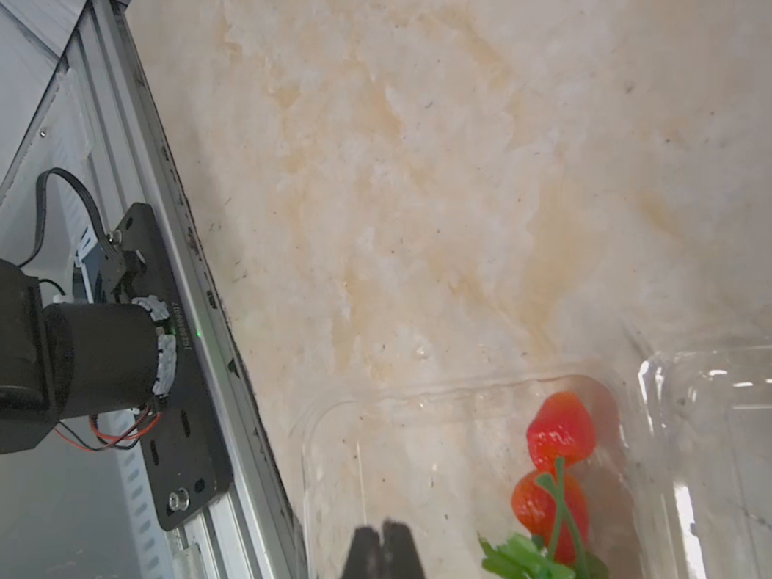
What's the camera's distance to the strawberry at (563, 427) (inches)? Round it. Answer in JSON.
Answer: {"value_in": 6}
